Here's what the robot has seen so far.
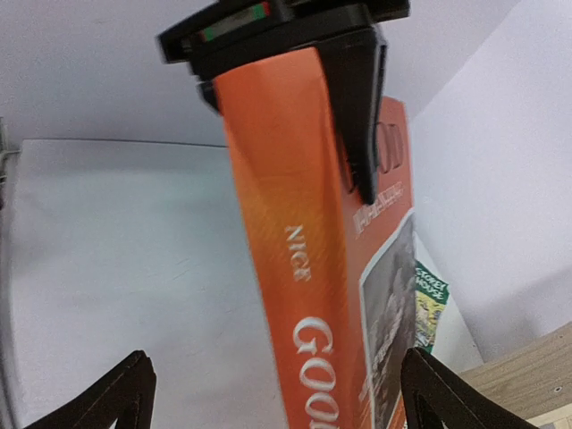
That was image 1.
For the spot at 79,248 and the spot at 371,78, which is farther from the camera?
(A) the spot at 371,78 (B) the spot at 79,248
B
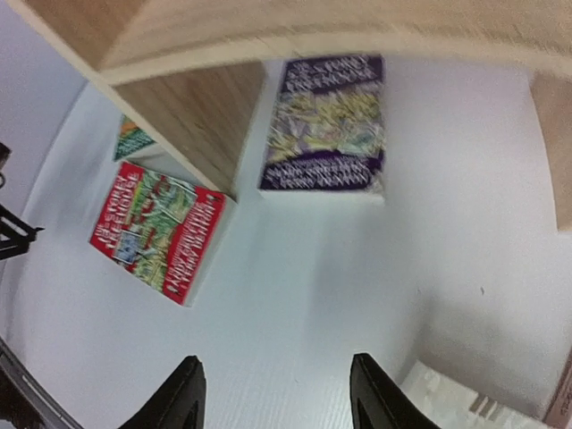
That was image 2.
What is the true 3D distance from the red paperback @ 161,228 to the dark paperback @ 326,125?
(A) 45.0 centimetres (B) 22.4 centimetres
B
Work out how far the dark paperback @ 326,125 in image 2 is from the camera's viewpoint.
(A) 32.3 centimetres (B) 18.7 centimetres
A
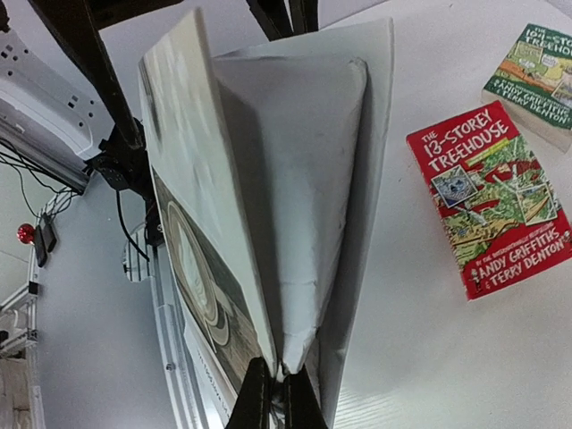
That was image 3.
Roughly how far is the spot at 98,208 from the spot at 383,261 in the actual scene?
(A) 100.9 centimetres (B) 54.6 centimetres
B
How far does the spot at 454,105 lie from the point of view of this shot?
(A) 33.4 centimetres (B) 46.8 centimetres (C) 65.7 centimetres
A
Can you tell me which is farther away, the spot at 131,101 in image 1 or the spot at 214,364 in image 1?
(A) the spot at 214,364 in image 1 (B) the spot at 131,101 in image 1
B
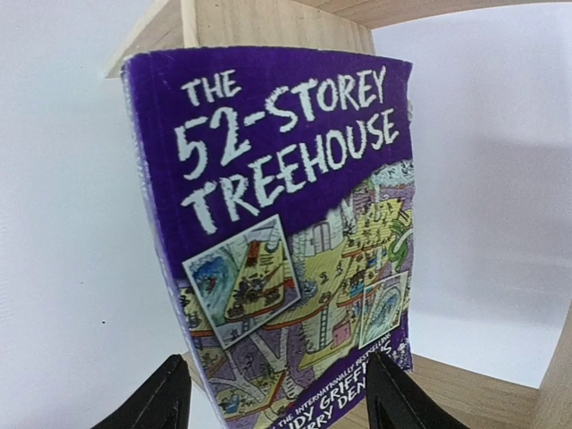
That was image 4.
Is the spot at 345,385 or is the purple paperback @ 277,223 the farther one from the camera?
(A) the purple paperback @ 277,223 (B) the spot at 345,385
B
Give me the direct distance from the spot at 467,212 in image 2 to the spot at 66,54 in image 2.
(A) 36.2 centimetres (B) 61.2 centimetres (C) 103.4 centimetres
A
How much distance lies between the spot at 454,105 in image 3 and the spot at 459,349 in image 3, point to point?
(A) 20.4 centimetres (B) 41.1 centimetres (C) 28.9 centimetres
C
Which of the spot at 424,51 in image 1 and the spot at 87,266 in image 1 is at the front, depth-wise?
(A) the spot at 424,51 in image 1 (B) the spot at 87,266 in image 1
B
